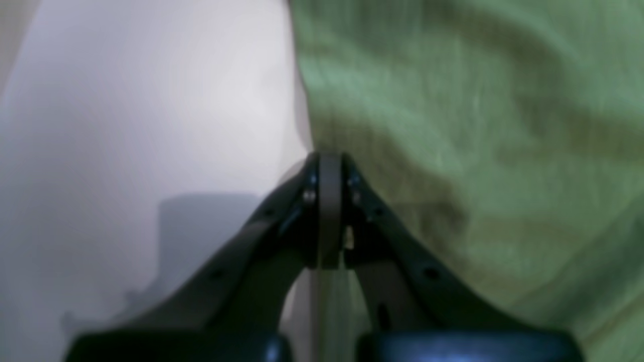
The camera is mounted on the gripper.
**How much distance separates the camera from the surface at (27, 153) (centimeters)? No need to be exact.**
Around 12 cm

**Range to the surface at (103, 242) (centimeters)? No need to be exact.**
Around 12 cm

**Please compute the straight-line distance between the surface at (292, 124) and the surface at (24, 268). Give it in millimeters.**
Around 139 mm

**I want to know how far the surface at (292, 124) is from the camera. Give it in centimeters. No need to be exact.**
Around 11 cm

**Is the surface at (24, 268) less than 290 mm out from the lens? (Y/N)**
Y

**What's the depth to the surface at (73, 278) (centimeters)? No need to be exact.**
Around 12 cm

